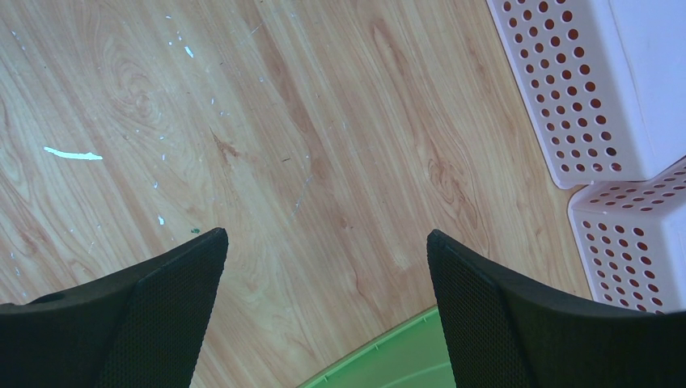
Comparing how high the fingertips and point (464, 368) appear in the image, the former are higher.
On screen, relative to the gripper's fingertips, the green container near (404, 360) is lower.
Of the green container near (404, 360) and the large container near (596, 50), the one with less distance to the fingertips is the green container.
